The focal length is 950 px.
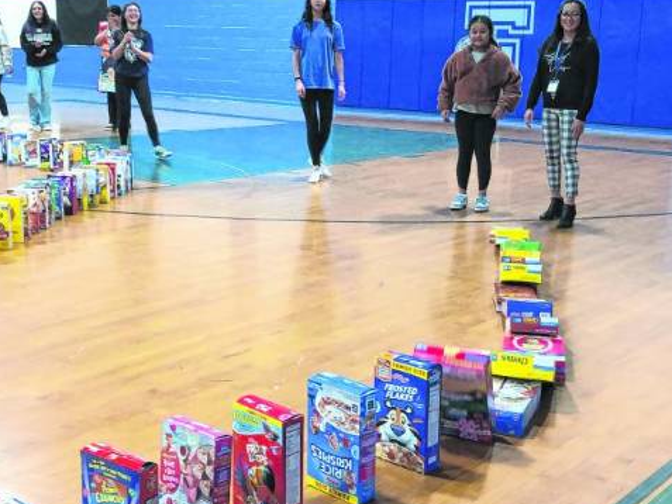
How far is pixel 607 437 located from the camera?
10.6 feet

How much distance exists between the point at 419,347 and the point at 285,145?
26.2 ft

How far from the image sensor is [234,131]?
1243cm

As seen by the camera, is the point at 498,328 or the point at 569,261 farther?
the point at 569,261

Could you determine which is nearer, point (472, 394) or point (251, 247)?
point (472, 394)

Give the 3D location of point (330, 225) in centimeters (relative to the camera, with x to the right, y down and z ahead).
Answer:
(-4, -18, 653)

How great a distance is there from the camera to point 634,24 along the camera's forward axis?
504 inches

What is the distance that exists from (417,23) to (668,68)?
156 inches

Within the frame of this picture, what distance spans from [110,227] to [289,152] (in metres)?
4.39

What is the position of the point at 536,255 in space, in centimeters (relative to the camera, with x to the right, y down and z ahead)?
(106, 2, 507)

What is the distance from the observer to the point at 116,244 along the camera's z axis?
19.0ft

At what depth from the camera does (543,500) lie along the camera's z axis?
9.11ft

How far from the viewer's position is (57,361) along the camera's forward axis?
3766 mm

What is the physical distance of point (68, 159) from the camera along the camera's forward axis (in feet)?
26.0

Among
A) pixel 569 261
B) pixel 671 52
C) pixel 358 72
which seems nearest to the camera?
pixel 569 261

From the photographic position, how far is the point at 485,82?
6.85m

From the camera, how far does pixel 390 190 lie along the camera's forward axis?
8.10 metres

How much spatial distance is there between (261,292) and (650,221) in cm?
341

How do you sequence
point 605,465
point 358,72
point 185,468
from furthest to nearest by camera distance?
point 358,72 → point 605,465 → point 185,468

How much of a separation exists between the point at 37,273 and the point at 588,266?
3097 millimetres

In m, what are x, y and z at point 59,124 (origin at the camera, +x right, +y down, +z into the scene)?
(-3.67, -1.70, 12.63)

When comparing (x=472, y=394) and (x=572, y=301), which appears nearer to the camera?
(x=472, y=394)

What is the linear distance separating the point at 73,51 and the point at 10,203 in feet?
49.6
